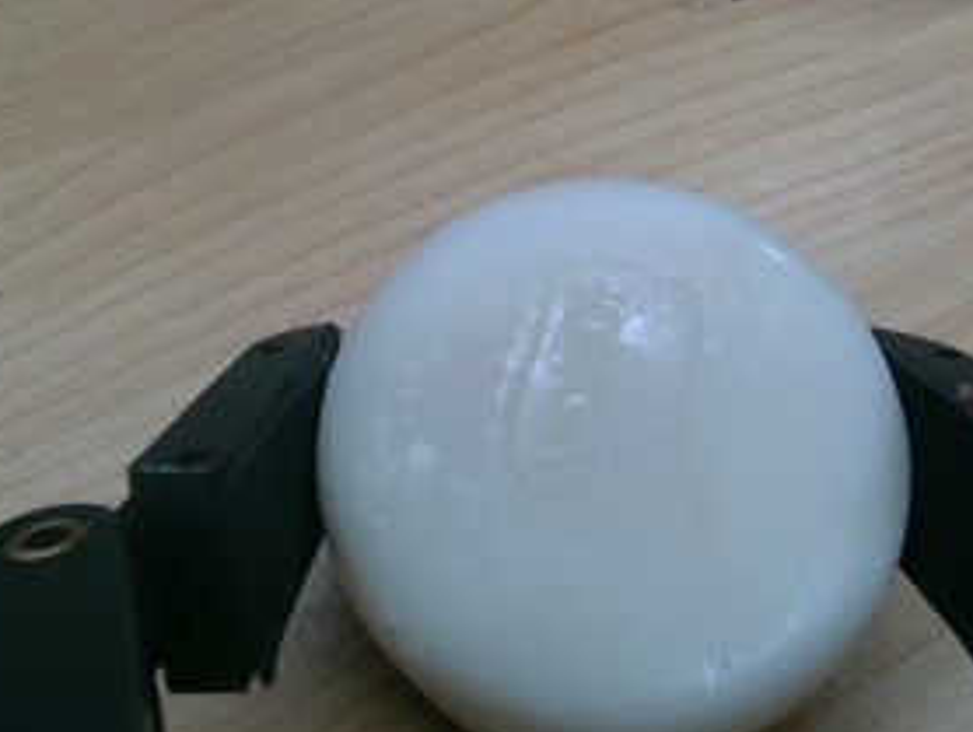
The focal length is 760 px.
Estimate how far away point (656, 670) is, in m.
0.066
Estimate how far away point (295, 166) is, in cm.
14.0
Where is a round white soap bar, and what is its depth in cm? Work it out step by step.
Location: (617, 446)
Edge pixels: (320, 465), (904, 465)
Apparent span = 904 − 320 = 584 px
True span ≈ 5.9 cm
Distance from the camera = focal length × true span ÷ apparent span = 760 × 5.9 ÷ 584 = 7.7 cm
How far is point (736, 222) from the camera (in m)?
0.084
